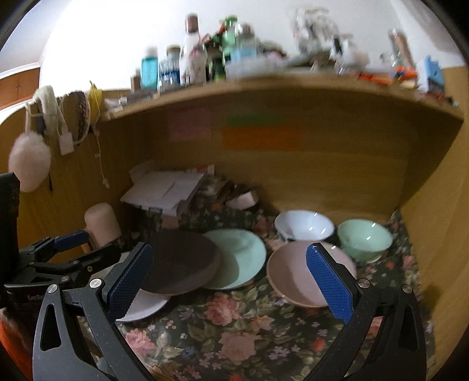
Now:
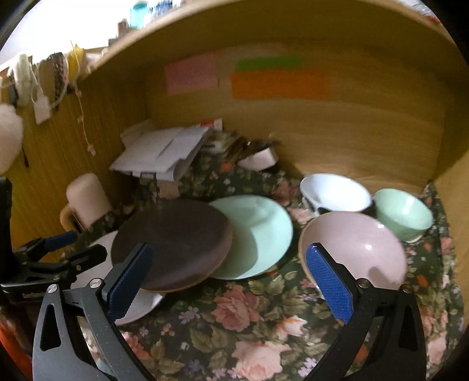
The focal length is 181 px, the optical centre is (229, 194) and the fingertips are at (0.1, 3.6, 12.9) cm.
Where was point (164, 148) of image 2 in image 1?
[168, 188]
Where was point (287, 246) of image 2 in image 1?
[261, 266]
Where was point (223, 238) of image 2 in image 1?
[213, 260]
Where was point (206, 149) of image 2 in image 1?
[201, 192]
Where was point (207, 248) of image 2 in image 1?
[200, 266]
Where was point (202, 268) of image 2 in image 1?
[197, 279]
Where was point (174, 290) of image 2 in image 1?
[176, 294]
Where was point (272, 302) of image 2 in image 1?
[248, 306]
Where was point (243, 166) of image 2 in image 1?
[229, 206]
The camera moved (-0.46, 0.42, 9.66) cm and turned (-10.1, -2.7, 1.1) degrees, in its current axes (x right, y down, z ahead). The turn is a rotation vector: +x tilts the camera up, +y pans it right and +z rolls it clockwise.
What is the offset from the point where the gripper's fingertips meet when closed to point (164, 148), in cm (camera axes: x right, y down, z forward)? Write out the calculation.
In image 1: (168, 188)
Lens distortion: too large to triangulate
Depth by eye ≈ 32.1 cm
Right of the camera ≈ -12.5 cm
Down from the camera ≈ -8.7 cm
Offset = (right, down, depth) - fingertips = (-12.5, -8.7, 32.1) - (0.1, 3.6, 12.9) = (-12.6, -12.3, 19.2) cm
Between the fingers? no
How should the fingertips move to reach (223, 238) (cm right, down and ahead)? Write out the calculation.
In image 1: (213, 260)
Lens distortion: too large to triangulate
Depth by eye ≈ 26.1 cm
Right of the camera ≈ -1.0 cm
Down from the camera ≈ 6.6 cm
Offset = (right, down, depth) - fingertips = (-1.0, 6.6, 26.1) - (0.1, 3.6, 12.9) = (-1.1, 3.0, 13.2) cm
Between the fingers? no
